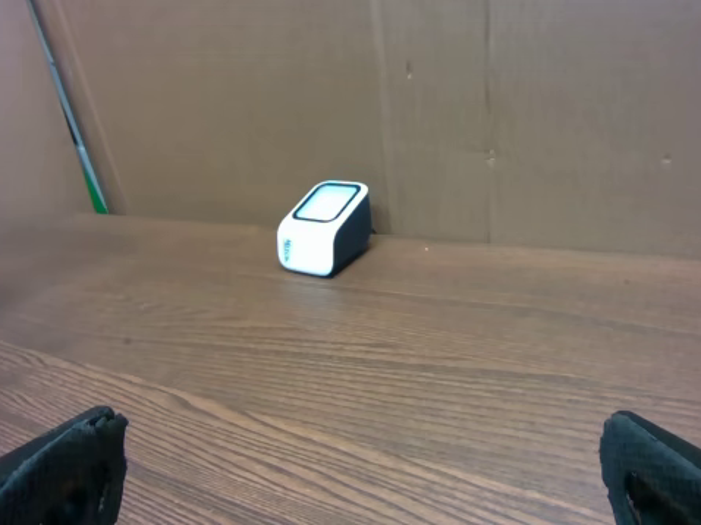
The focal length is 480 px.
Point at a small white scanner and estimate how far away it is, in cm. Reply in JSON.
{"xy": [324, 230], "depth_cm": 58.2}
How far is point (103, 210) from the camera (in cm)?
106.4
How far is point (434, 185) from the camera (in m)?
0.65
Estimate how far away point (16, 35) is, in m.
0.91
